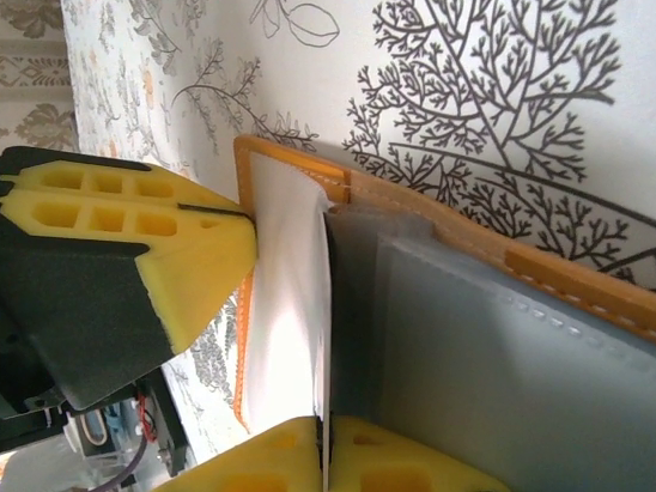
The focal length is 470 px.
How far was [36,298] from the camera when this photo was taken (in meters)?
0.105

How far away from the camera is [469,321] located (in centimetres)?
7.0

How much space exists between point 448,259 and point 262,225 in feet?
0.240

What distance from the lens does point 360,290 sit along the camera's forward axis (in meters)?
0.093

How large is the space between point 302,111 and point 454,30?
0.048 m

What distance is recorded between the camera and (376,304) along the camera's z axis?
90 mm

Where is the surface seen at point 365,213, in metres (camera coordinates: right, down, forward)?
(0.007, -0.006, 0.091)

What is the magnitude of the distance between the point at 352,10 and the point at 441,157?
3.6cm

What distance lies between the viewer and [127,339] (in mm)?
120

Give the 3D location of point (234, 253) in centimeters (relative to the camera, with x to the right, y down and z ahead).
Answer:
(-2.7, 0.2, 13.3)

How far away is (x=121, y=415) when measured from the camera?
657mm

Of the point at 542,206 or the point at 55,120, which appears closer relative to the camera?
the point at 542,206

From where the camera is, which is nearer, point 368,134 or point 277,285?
point 368,134

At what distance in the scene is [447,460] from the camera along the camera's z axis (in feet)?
0.233

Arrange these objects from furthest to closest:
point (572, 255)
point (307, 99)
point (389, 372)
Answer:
1. point (307, 99)
2. point (389, 372)
3. point (572, 255)

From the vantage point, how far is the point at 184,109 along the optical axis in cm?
18.4

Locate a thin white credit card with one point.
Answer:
(326, 376)

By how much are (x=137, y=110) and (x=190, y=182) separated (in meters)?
0.136
